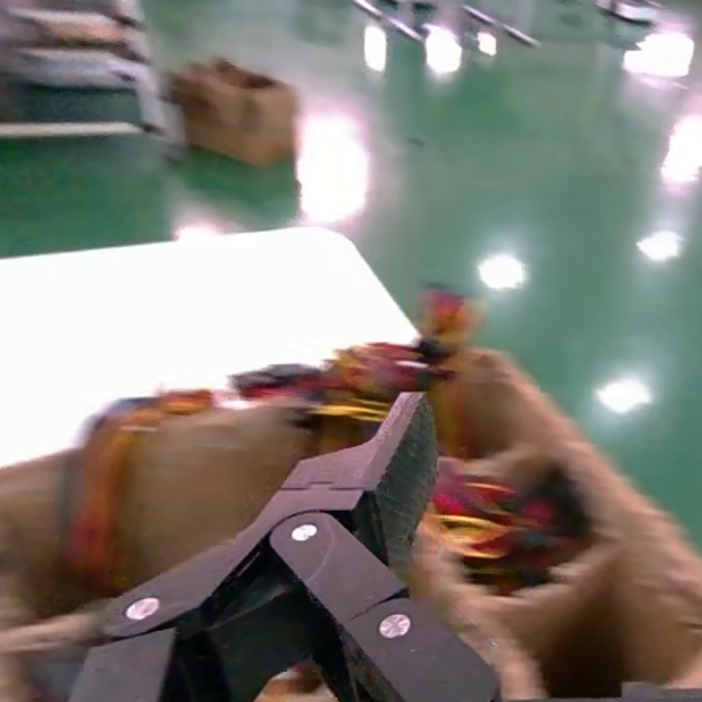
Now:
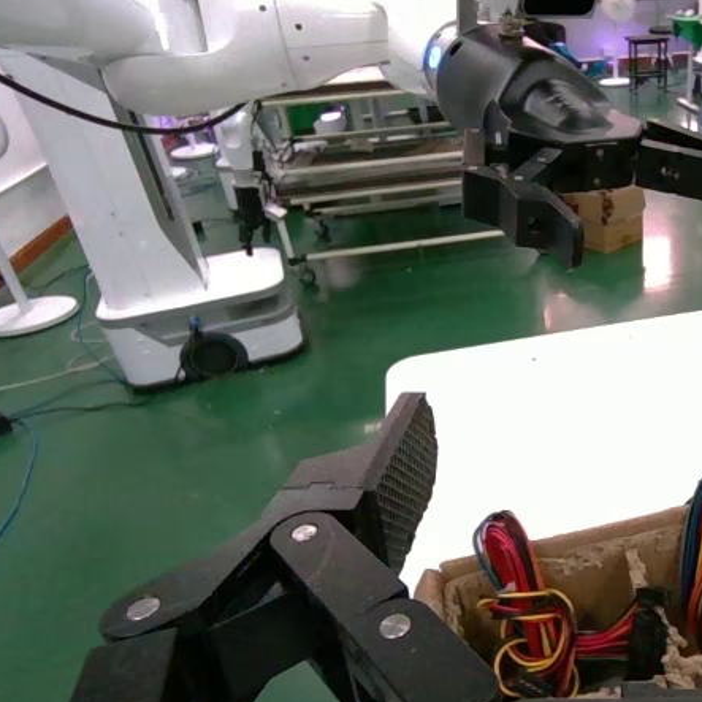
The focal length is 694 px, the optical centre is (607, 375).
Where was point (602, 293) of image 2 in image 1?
[246, 209]
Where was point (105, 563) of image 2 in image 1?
out of view
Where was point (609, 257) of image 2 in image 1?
[260, 169]
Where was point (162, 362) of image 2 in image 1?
out of view
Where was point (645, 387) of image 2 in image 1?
[216, 313]
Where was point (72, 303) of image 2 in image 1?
out of view
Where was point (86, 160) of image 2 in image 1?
out of view
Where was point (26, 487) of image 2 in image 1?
out of view
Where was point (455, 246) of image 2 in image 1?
[45, 140]
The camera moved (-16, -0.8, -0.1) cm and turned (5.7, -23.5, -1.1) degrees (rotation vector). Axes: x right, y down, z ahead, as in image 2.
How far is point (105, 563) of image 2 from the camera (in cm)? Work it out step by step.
Match in image 1: out of view, so can't triangulate
Estimated depth ≈ 162.2 cm
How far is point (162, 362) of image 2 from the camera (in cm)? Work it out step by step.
Match in image 1: out of view, so can't triangulate
Estimated depth ≈ 218.4 cm
